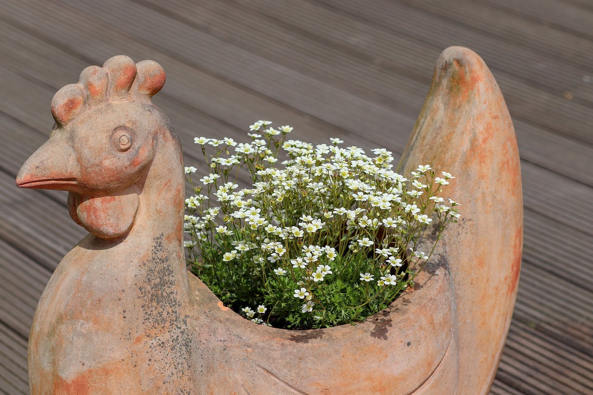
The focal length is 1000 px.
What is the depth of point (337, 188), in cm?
80.2
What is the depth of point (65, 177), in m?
0.66
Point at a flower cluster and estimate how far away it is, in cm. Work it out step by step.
Location: (310, 227)
Opposite edges: (184, 225), (455, 220)
Apparent size = sqrt((455 - 184)^2 + (225 - 220)^2) = 271 px
Physical size ≈ 21.5 cm
Depth = focal length * physical size / apparent size = 1000 * 21.5 / 271 = 79.3 cm
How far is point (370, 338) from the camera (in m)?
0.72
